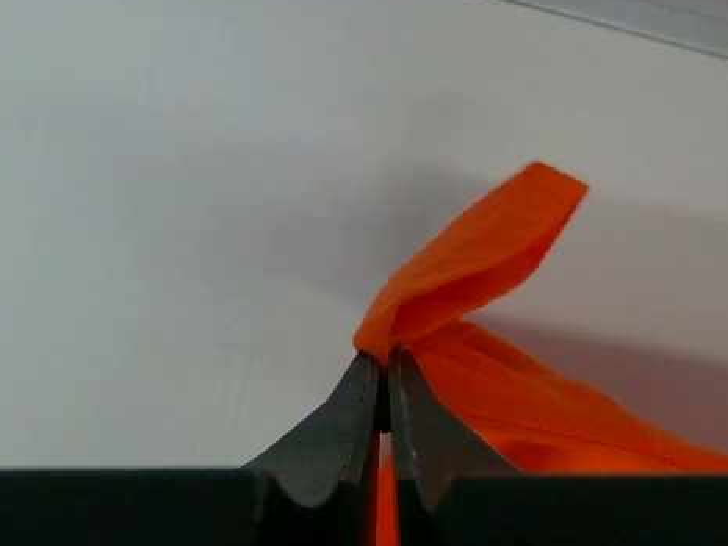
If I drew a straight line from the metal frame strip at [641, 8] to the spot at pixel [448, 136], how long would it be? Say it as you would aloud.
One hundred forty-five millimetres.

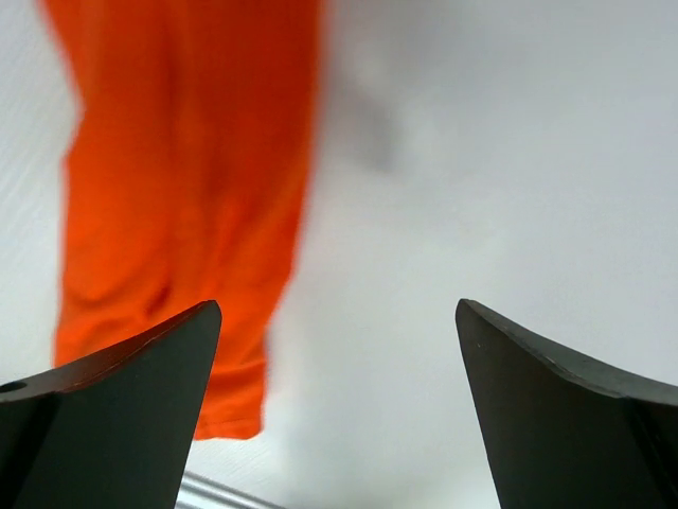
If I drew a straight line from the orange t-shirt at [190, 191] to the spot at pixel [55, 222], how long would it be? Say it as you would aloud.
Sixty-eight millimetres.

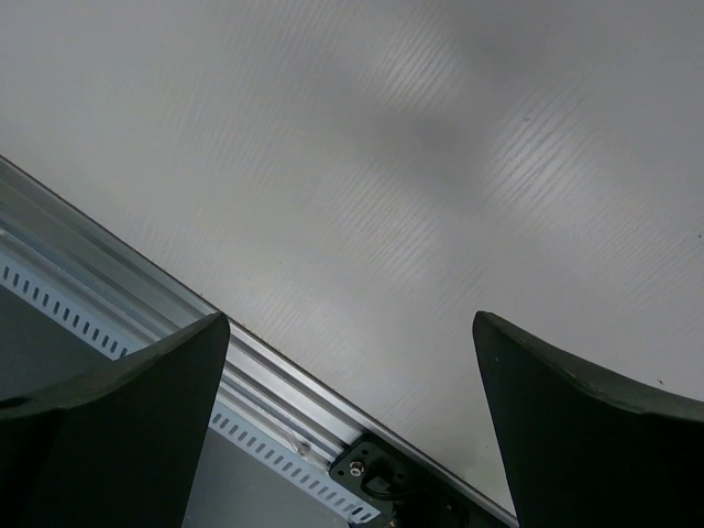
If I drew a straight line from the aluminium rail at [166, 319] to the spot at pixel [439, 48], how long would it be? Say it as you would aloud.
Three hundred eight millimetres.

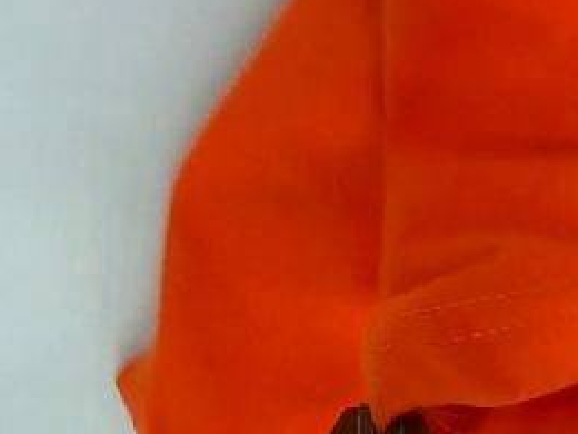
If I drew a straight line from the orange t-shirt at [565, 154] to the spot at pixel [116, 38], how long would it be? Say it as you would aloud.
One hundred forty millimetres.

